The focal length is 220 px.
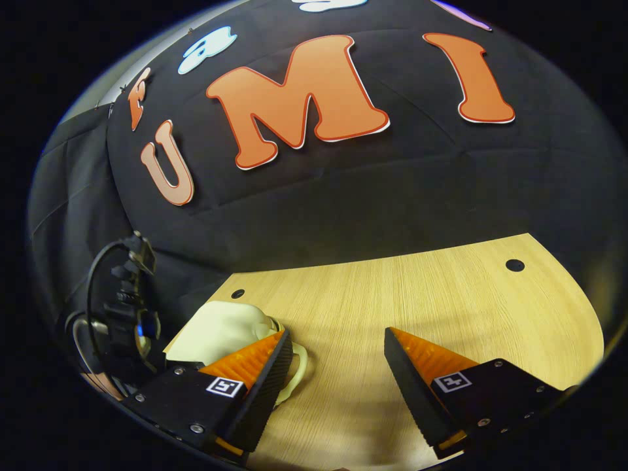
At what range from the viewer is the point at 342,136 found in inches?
13.85

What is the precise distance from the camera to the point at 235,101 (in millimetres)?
344

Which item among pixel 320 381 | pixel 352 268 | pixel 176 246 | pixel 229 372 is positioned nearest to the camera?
pixel 229 372

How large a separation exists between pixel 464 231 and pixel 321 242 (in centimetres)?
37.6

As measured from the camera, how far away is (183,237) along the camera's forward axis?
2.103 feet

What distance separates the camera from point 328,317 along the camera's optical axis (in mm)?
427

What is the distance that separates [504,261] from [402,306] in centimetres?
29.6

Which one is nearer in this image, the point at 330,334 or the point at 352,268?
the point at 330,334

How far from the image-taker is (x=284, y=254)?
2.006 ft

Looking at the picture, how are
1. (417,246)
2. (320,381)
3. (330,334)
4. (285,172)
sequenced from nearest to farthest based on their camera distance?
(320,381) < (330,334) < (285,172) < (417,246)

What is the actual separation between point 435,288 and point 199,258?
0.760 metres

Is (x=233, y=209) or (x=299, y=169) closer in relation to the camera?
(x=299, y=169)

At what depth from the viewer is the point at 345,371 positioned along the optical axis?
285 millimetres

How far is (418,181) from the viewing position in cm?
37.5

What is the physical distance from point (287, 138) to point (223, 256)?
489 mm

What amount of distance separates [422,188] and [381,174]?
95 mm

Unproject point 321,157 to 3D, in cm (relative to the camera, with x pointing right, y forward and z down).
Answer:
(1.3, 39.3, -17.6)

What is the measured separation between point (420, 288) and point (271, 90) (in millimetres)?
573

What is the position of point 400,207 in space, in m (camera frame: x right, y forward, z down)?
(0.189, 0.427, -0.072)

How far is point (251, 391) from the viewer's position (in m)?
0.068

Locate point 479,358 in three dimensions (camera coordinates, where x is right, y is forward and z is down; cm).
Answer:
(26.3, 19.8, 22.5)

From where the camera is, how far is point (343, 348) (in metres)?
0.335
